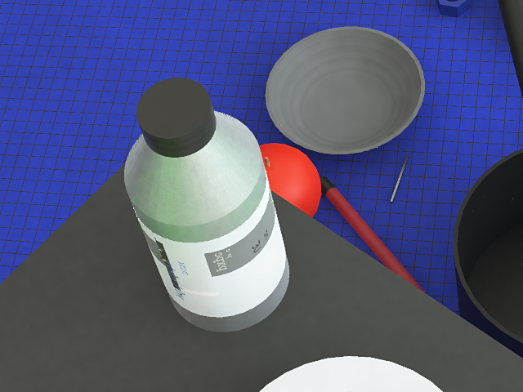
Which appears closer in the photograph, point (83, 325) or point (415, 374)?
point (415, 374)

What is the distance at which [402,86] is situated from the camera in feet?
3.613

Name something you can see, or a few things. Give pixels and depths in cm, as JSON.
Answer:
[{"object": "pen", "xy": [365, 231], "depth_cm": 103.4}]

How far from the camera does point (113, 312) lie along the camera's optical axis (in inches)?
25.76

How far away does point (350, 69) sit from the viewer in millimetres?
1125

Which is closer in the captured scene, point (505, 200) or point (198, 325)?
point (198, 325)

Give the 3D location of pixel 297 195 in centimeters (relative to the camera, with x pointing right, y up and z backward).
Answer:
(2.7, 0.0, -100.8)

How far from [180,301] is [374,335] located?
9.0cm

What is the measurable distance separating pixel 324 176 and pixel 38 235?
23.0cm

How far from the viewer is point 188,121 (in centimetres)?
53.9

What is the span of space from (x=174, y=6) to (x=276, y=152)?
0.238 metres

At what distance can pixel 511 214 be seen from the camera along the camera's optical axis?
1008 millimetres

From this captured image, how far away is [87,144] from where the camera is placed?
1128mm

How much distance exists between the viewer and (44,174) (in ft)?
3.667

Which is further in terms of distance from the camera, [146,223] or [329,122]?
[329,122]

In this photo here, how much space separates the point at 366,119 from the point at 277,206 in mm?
435

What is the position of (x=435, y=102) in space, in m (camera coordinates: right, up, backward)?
(0.140, 0.075, -1.102)

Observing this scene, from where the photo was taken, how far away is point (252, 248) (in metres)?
0.593
